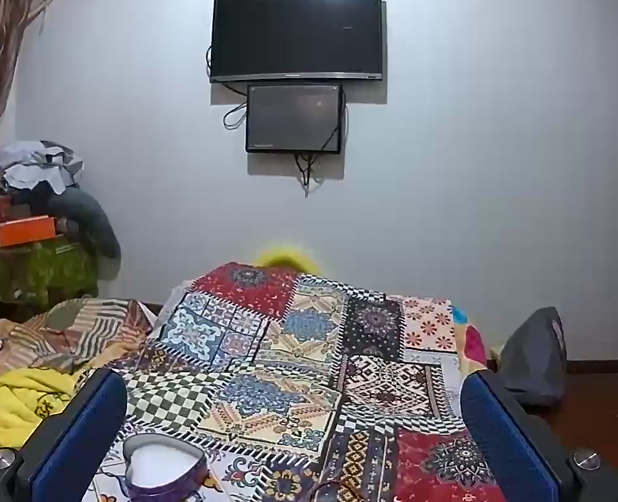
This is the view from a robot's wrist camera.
- distance camera pixel x=431, y=390
- roughly 74.2 cm
- Straight-line distance, pixel x=307, y=310 to pixel x=537, y=251?
- roughly 120.5 cm
- Check whether the distance from the camera to pixel x=307, y=310 exceeds 60 cm. Reply YES or NO.
- YES
- camera to pixel x=310, y=146 distance pls
- roughly 158.1 cm
- distance pixel x=415, y=432 and pixel x=248, y=490
- roughly 25.7 cm
